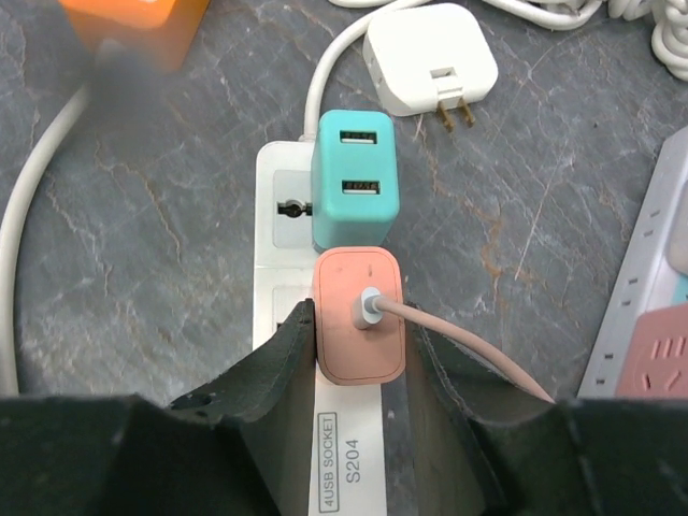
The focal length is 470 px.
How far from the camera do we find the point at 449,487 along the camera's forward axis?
67mm

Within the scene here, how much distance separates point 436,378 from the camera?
85 millimetres

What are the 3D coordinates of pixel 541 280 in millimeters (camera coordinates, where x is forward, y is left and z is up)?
(233, -101, -11)

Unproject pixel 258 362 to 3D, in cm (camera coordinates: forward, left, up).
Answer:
(9.6, 1.7, -2.2)

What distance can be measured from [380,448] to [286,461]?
0.098 meters

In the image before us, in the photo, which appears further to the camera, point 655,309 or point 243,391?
point 655,309

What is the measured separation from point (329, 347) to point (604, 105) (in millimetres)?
239

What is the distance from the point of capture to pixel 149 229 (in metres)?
0.212

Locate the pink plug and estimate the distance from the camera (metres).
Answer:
(360, 315), 0.133 metres

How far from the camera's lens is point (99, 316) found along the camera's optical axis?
0.200 m

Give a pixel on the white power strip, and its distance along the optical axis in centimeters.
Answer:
(280, 183), 19.3 centimeters

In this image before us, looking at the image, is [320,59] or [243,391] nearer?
[243,391]

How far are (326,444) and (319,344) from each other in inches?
2.16

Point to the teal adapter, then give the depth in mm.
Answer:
[354,181], 149 mm

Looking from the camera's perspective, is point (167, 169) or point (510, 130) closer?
point (167, 169)

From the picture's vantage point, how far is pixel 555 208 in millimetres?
245

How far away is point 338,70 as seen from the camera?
0.815 ft

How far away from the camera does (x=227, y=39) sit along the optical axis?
244 millimetres

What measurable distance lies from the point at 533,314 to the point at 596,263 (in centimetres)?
4.8

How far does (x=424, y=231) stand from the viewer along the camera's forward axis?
231mm
